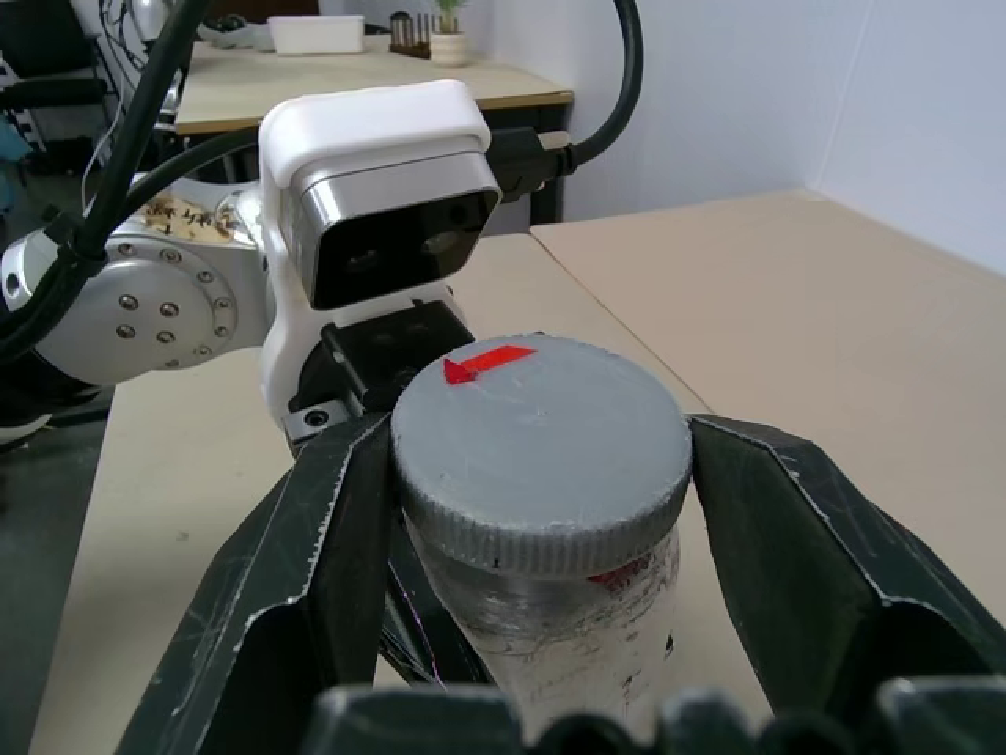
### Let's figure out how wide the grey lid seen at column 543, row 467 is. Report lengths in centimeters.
4.4 cm.

